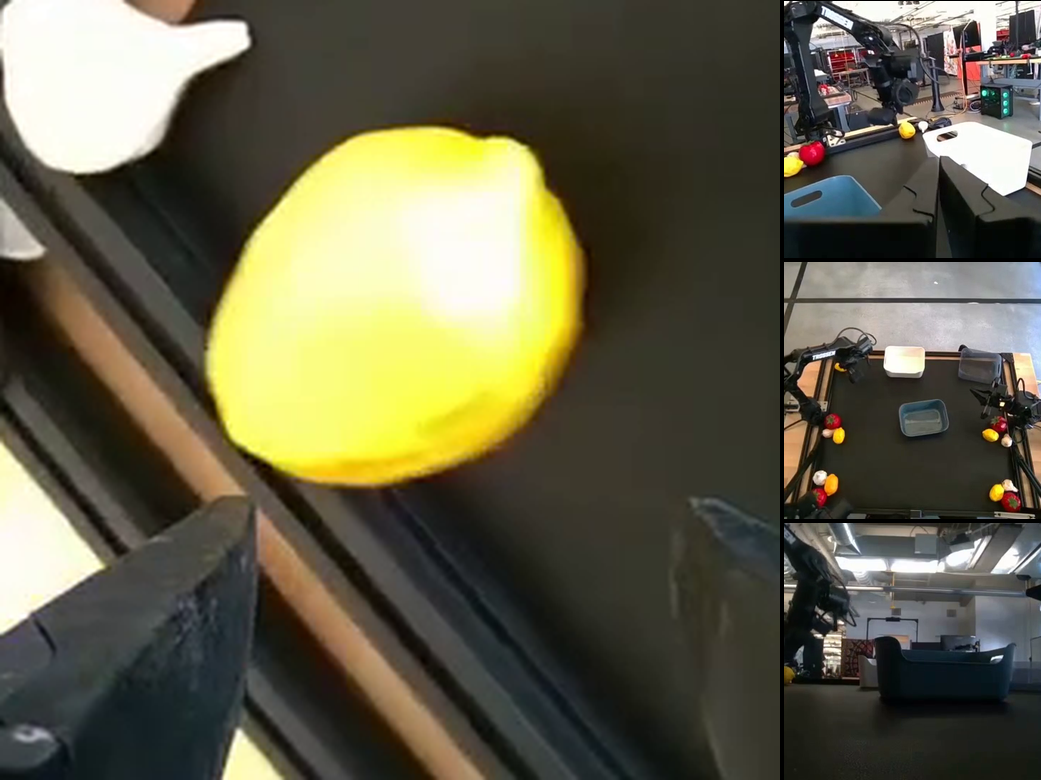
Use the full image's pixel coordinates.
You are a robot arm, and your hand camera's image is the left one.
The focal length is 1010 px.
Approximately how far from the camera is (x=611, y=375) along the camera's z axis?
18.0cm

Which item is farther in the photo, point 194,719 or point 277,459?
point 277,459

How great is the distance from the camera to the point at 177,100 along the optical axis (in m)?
0.185

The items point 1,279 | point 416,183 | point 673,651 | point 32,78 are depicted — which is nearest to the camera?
point 416,183

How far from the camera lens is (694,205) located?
160 mm

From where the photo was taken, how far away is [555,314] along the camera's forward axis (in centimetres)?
14.8

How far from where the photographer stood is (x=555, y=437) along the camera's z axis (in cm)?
19.1

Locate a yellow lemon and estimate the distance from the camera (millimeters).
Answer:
(397, 308), 144 millimeters

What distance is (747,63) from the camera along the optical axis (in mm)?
148

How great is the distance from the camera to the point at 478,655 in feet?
0.657

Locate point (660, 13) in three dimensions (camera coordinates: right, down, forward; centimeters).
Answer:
(4.1, -5.7, 15.1)

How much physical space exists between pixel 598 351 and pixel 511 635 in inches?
2.60

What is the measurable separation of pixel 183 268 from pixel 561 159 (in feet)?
0.266

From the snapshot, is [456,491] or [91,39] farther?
[456,491]

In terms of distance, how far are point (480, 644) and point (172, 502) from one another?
0.081 metres

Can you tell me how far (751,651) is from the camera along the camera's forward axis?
0.285ft

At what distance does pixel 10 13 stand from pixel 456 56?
8.0 cm

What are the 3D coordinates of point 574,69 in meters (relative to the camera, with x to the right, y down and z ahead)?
(0.030, -0.052, 0.161)

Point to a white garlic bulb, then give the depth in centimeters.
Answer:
(109, 65), 17.8 centimeters
